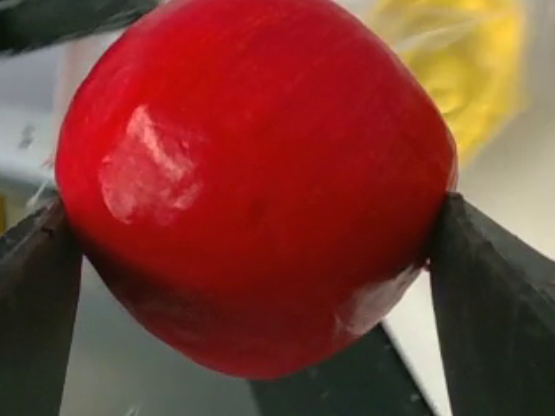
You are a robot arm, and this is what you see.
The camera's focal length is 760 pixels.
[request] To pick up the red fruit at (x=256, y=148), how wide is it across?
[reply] Maybe 6.5 cm.
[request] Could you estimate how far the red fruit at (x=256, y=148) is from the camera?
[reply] Close to 11.2 cm.
